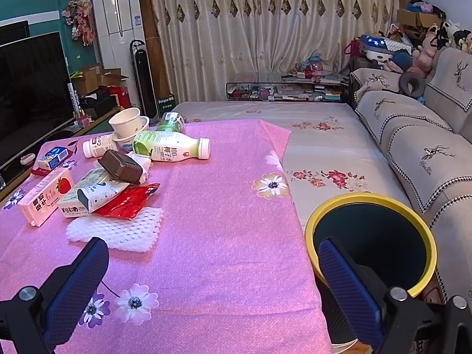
Of the right or left border of the picture, which does the white bottle near (161, 146) sit away from? -> Right.
Laying a cloth over one half of the frame, right or left, which half leaves the white bottle near (161, 146) covered? -> Left.
